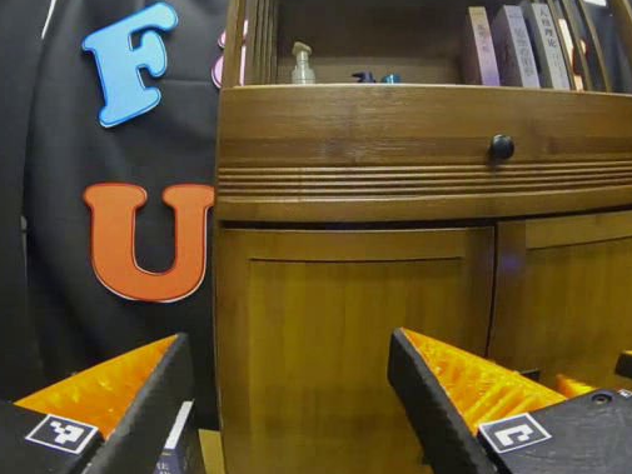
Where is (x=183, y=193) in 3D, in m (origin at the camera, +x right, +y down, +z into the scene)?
(-0.264, -0.093, 0.763)

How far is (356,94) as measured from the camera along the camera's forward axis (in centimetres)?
34.0

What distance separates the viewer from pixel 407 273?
347 millimetres

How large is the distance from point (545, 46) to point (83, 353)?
3.802 feet

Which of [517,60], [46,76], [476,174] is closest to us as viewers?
[476,174]

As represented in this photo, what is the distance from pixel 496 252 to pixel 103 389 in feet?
1.104

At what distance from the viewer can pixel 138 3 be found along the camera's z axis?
0.758 metres

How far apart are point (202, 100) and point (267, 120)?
0.513 m

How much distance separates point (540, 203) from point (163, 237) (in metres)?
0.679

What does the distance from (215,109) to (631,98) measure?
0.743 metres

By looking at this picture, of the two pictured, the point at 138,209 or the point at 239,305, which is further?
the point at 138,209

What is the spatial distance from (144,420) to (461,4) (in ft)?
2.905

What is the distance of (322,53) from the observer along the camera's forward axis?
2.312 ft

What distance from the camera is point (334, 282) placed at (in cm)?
34.8

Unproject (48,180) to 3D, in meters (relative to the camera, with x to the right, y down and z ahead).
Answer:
(-0.572, -0.108, 0.712)

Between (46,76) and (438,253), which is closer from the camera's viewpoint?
(438,253)

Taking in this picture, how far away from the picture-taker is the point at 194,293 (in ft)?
2.551

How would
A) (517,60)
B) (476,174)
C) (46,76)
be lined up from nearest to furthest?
1. (476,174)
2. (517,60)
3. (46,76)

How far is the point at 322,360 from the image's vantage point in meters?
0.359

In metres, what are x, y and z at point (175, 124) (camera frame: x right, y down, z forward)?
(-0.294, -0.258, 0.764)

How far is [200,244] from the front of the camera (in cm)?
77.3

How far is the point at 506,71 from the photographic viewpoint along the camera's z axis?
0.570 metres
